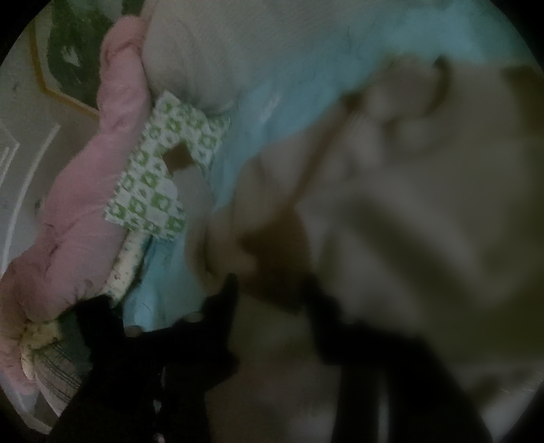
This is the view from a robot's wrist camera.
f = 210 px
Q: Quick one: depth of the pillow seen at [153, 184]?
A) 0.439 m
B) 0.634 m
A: A
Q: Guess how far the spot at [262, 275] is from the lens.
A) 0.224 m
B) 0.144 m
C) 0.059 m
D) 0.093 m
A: A
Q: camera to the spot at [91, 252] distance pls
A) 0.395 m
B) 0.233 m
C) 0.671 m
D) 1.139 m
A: A
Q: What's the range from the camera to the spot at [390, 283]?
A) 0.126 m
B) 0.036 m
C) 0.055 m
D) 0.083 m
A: A
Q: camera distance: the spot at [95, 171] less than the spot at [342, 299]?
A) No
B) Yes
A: A
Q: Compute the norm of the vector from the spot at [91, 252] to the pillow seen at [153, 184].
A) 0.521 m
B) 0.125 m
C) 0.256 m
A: C
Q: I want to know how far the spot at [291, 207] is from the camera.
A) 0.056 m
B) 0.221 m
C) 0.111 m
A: B
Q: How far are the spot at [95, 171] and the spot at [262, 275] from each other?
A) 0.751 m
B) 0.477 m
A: B
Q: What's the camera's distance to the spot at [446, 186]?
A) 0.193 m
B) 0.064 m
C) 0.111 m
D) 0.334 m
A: C
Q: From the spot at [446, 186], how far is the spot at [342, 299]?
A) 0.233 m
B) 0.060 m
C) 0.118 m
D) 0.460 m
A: C
